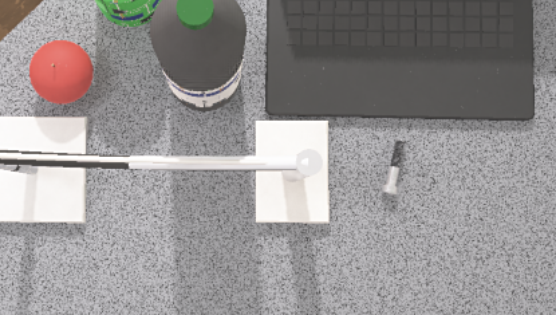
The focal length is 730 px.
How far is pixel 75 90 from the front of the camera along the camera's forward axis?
2.709 feet

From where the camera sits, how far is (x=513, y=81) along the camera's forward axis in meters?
0.91

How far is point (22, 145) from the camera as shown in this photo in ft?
2.80

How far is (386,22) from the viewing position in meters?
0.90

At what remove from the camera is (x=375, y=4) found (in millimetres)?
900

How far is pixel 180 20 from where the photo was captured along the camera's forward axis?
1.942 ft

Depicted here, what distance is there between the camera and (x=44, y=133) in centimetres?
85.7

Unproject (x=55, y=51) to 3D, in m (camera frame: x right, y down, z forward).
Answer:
(-0.255, -0.122, 0.813)

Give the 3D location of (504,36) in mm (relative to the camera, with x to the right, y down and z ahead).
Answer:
(262, -142, 909)

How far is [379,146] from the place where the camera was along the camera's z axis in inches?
35.51
